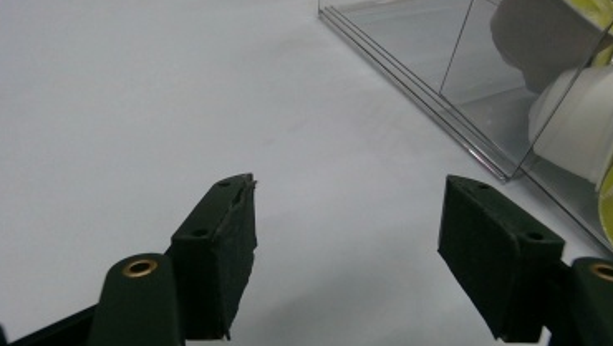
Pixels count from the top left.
Point to any box wall. If it isn't there, say None.
x=424, y=73
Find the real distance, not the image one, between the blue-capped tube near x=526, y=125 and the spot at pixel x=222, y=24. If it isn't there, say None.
None
Find the real distance, not the image one, between the spot at pixel x=193, y=166 and the spot at pixel x=226, y=129.
2.8 cm.
